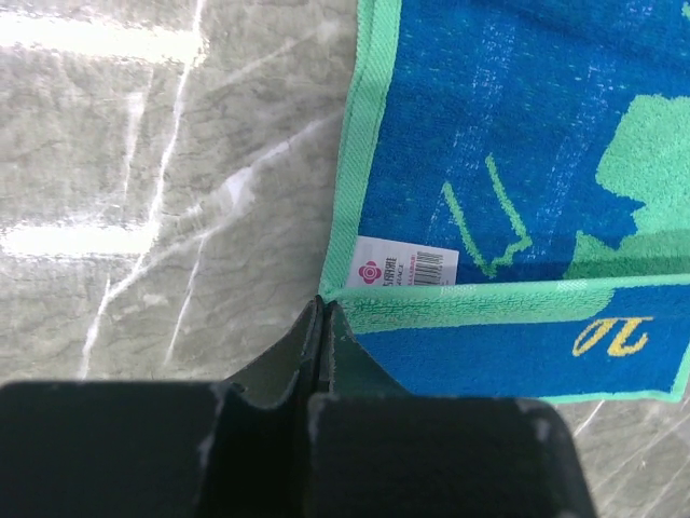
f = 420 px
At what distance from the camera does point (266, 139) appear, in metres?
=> About 0.159 m
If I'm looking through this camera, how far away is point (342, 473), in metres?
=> About 0.030 m
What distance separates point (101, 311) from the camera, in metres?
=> About 0.165 m
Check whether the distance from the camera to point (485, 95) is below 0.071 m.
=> No
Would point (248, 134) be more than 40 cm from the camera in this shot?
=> No
